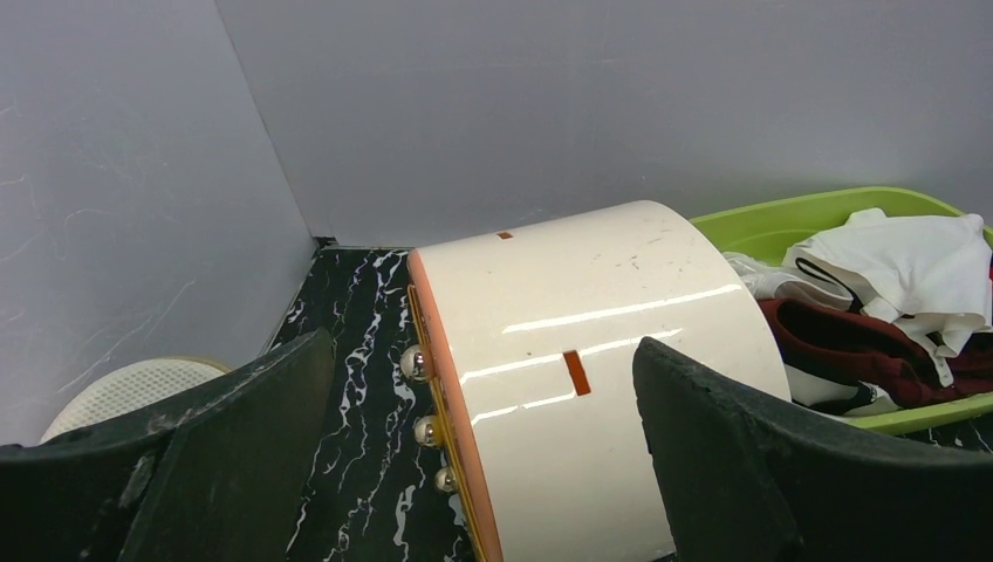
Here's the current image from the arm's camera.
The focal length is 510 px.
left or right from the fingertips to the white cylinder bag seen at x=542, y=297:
right
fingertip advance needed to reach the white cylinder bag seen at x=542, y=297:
85 mm
